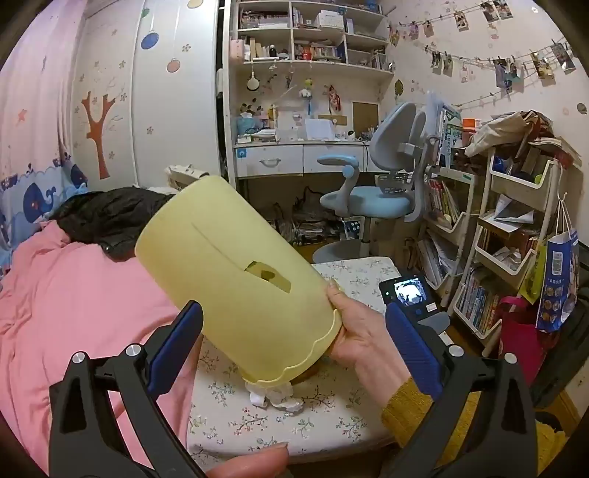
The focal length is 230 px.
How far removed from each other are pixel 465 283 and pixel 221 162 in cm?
147.2

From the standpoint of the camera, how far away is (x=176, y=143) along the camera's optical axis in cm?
115.8

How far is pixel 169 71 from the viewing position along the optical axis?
3.143ft

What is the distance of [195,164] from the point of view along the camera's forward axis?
1226 millimetres

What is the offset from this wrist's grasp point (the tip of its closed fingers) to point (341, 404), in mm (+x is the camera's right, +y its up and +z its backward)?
(75, -224, -150)

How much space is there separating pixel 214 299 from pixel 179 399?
23.4 cm

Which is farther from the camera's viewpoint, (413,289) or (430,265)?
(430,265)

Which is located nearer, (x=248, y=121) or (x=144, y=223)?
(x=144, y=223)

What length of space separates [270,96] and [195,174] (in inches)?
40.07

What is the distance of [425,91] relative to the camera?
1.09 metres

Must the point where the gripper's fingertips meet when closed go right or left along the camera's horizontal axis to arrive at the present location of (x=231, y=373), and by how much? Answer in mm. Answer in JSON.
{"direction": "left", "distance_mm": 108}

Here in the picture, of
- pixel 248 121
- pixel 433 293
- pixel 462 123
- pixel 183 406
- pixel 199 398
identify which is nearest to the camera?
pixel 183 406

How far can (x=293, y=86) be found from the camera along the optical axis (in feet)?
4.99

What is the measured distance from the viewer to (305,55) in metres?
1.30

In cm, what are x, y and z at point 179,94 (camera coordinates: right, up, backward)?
(-68.8, 87.5, -103.8)

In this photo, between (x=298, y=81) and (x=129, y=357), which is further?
(x=298, y=81)

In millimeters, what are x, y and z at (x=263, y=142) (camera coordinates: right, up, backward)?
(-185, 595, -1304)

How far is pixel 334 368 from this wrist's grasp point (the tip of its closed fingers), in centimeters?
30.3

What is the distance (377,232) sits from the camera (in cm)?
135.7

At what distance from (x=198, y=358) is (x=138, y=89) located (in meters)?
1.54

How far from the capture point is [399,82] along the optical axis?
1333mm

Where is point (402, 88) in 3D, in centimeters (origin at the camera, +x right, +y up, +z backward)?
(85.1, 117.8, -132.8)

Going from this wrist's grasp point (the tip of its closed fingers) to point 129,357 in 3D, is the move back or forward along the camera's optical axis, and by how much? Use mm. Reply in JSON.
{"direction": "back", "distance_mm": 72}

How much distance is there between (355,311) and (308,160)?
1.26 meters

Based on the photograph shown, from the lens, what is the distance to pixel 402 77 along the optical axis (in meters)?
1.27

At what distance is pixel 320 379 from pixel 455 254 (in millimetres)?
959

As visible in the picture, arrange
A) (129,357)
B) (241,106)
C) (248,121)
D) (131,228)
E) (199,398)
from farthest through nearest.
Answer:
(241,106) → (248,121) → (131,228) → (199,398) → (129,357)
